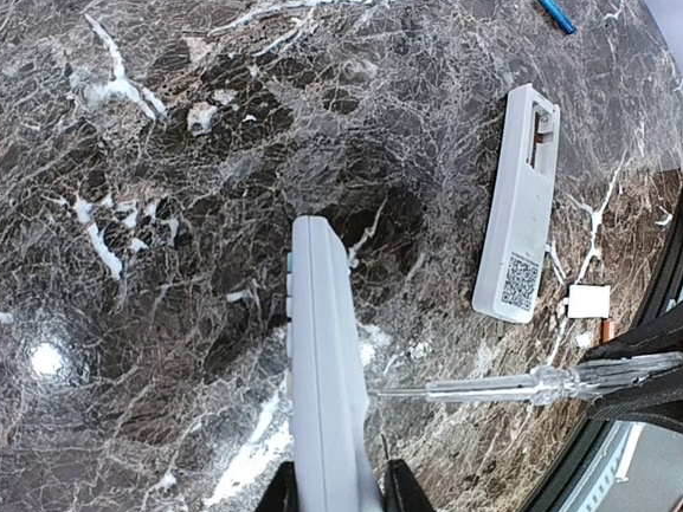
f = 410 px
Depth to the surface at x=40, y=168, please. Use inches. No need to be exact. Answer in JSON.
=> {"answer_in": 5}
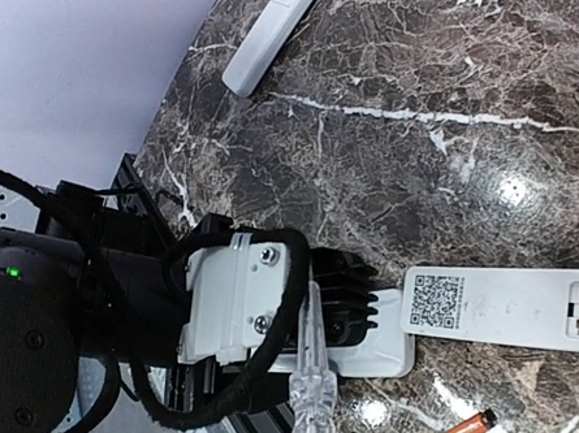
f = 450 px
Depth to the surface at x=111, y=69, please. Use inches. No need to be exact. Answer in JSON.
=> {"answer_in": 23}
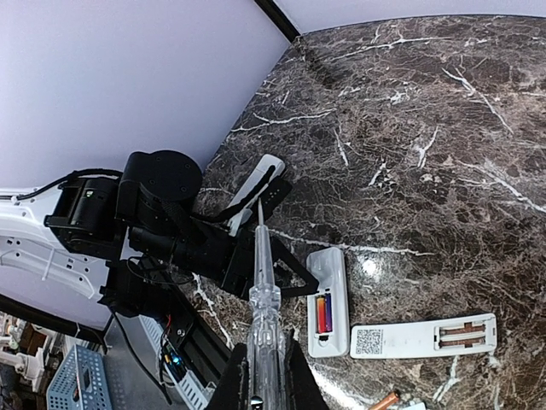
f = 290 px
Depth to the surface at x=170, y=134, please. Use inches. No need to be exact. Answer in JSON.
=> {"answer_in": 26}
